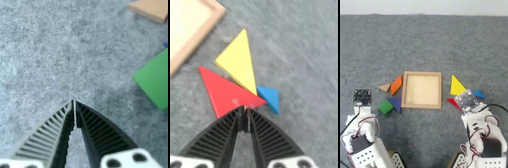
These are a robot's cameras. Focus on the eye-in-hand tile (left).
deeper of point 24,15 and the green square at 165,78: Point 24,15.
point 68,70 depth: 161 mm.
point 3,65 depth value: 185 mm.
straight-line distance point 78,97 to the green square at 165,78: 75 mm.
